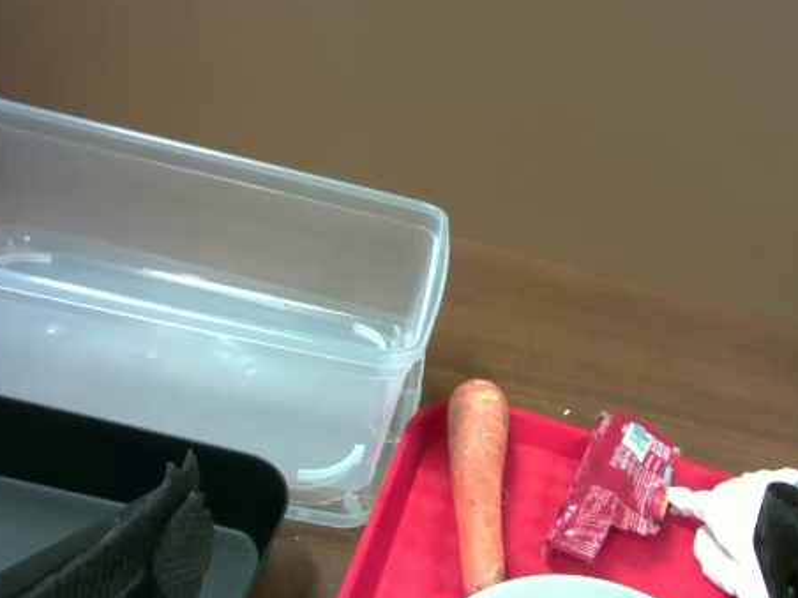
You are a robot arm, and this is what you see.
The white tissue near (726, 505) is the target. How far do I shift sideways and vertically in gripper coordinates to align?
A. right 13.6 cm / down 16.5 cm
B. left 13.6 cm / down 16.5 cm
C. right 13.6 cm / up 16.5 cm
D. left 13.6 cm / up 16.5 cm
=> A. right 13.6 cm / down 16.5 cm
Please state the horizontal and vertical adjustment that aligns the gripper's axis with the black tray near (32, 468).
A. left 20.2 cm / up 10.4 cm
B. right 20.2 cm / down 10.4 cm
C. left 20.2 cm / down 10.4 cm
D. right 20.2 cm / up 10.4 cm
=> C. left 20.2 cm / down 10.4 cm
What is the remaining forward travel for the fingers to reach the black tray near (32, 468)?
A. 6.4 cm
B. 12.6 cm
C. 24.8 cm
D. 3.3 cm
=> B. 12.6 cm
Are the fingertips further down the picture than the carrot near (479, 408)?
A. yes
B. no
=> A. yes
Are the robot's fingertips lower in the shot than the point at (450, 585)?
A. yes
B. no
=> B. no
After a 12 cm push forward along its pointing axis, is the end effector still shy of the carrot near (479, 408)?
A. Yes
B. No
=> A. Yes
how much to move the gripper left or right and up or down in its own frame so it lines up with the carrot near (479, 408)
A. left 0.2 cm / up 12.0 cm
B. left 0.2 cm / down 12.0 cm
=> B. left 0.2 cm / down 12.0 cm
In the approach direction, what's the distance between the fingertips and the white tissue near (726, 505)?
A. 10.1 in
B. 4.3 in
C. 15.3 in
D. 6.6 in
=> D. 6.6 in
